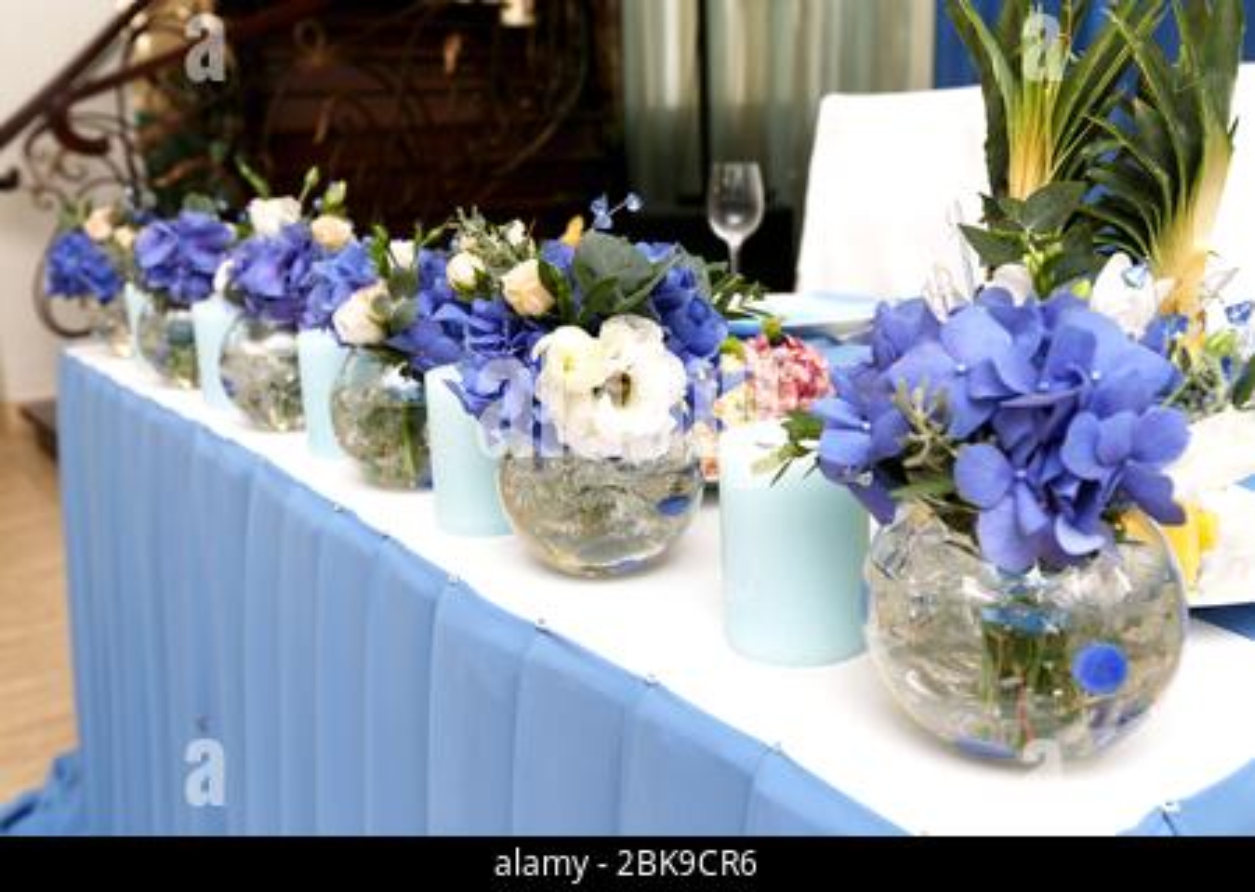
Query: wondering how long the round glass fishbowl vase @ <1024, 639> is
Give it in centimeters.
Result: roughly 17.2cm
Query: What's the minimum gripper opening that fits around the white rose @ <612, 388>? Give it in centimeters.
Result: roughly 10.1cm
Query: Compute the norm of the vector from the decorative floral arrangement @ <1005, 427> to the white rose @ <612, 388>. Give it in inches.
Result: roughly 12.0in
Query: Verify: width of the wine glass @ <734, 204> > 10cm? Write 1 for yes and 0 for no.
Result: 0
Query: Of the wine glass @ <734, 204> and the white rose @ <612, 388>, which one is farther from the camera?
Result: the wine glass
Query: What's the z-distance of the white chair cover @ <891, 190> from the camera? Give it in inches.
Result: roughly 108.8in
